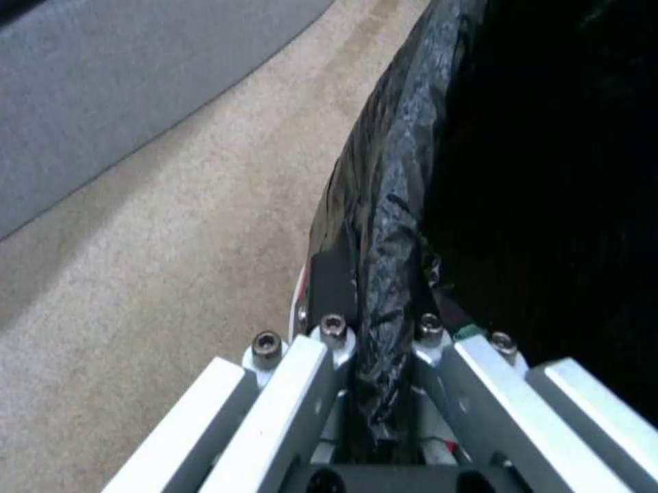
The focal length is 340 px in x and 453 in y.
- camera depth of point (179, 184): 487 millimeters
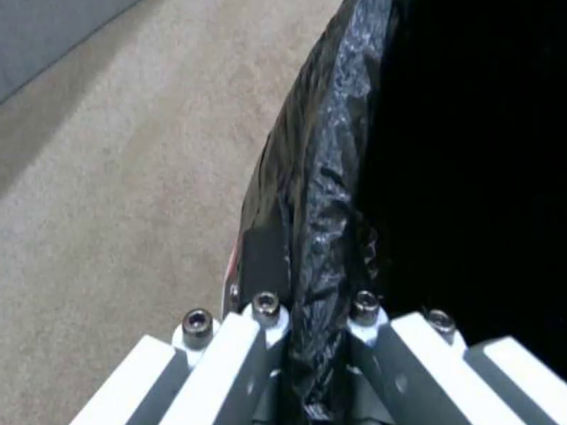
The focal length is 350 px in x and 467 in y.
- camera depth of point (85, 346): 383 millimeters
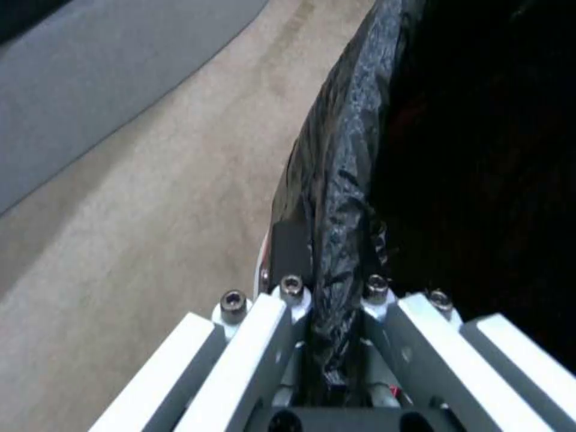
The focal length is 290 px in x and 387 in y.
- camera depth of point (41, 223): 457 millimeters
